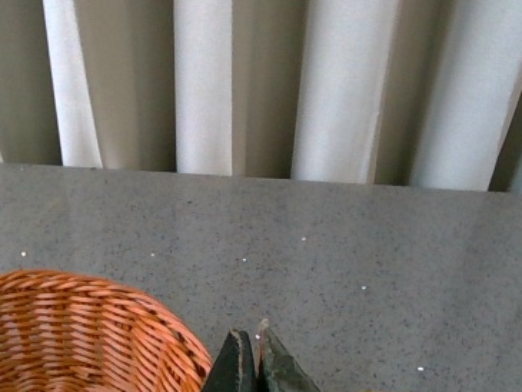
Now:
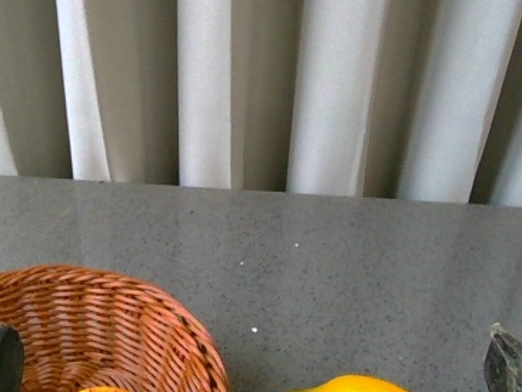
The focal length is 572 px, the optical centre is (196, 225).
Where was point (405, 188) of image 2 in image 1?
[420, 172]
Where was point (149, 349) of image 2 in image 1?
[141, 366]
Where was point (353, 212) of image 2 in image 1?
[364, 201]
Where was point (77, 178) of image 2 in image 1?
[67, 163]
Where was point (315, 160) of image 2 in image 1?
[323, 145]
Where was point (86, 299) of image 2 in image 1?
[71, 309]
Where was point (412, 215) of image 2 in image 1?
[428, 204]
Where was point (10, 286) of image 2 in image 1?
out of view
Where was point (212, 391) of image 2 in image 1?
out of view
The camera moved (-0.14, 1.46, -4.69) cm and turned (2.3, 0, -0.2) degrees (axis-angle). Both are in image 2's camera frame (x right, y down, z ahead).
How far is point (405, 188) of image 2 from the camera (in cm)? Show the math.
In image 1: (420, 172)
Lens distortion: small
With the camera's turn undone = (420, 172) rotated by (-2.3, 0, 0.2) degrees = (419, 196)
Shift in x = 419 - 405 = 14 px
Pixels from centre = 419 - 196 = 223 px
Depth = (focal length · move right - pixels from centre · move ahead) / shift = (572 · (-0.14) - 223 · (-4.69)) / 14 = (-80.08 - (-1045.87)) / 14 = 965.79 / 14 = 69.0 cm
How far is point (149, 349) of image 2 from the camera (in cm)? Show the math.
In image 1: (141, 366)
Lens distortion: small
With the camera's turn undone = (141, 366) rotated by (-2.3, 0, 0.2) degrees = (140, 390)
Shift in y = 390 - 349 = 41 px
Pixels from centre = 390 - 225 = 165 px
Depth = (focal length · move down - pixels from centre · move ahead) / shift = (572 · 1.46 - 165 · (-4.69)) / 41 = (835.12 - (-773.85)) / 41 = 1608.97 / 41 = 39.2 cm
